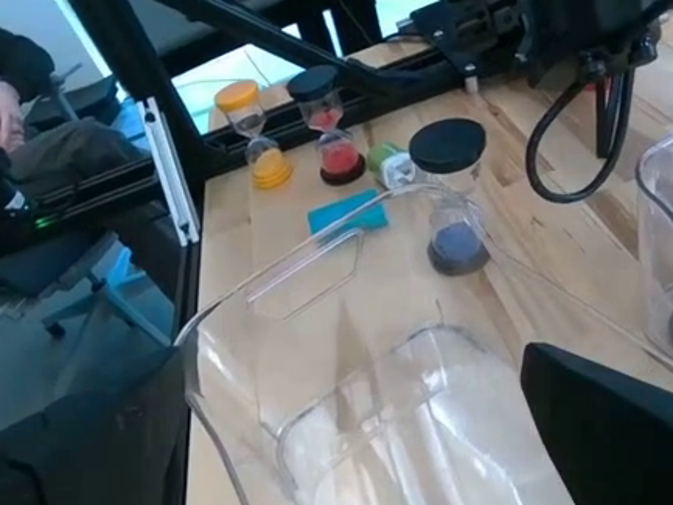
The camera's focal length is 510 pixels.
**Question:** Find a black cylinder. Give the pixel, then the depth in metres. Return JSON.
**Answer:** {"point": [449, 201], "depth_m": 0.314}

**Question:** Find the flat teal rectangle. Give the pixel, then the depth in metres. Return JSON.
**Answer:** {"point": [348, 216], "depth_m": 0.432}

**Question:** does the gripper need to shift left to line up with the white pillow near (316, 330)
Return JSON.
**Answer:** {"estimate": null}

